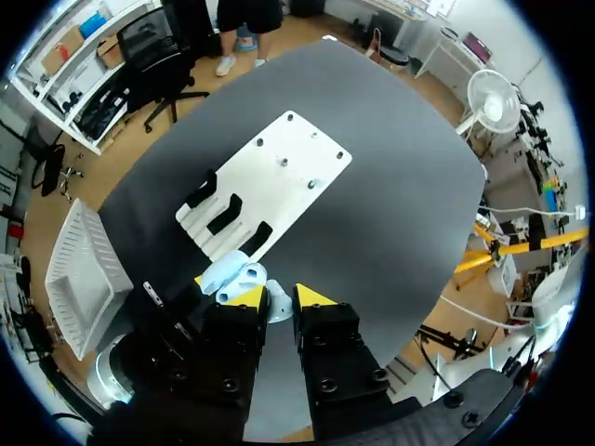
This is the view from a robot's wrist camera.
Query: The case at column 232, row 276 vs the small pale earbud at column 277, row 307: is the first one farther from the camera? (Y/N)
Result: Y
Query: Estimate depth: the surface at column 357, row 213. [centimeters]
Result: It's 32.0 centimeters away.
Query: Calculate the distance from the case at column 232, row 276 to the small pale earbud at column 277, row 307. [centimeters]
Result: Around 6.0 centimeters, point to point.
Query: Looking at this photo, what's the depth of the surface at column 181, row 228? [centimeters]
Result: The surface at column 181, row 228 sits about 31.1 centimeters away.
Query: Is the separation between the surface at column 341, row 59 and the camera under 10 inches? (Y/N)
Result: N
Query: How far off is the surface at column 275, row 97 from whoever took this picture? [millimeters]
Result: Somewhere near 371 millimeters.
